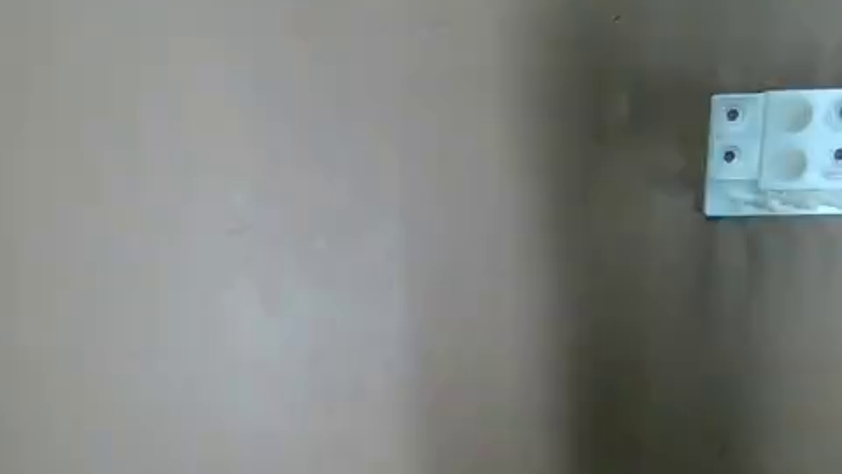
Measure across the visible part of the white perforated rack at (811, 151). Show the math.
Physical size ≈ 9.6 cm
Edge pixels: (813, 90), (816, 213)
Size in pixels = √((816 − 813)² + (213 − 90)²) = 123 px
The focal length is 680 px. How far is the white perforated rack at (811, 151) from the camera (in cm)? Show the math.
Distance from the camera = focal length × physical size / size in pixels = 680 × 9.6 / 123 = 53.1 cm
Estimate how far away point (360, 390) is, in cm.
63.3
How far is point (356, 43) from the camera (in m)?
0.566
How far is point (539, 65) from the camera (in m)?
0.560
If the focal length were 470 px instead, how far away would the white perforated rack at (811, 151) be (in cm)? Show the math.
Distance from the camera = focal length × physical size / size in pixels = 470 × 9.6 / 123 = 36.7 cm
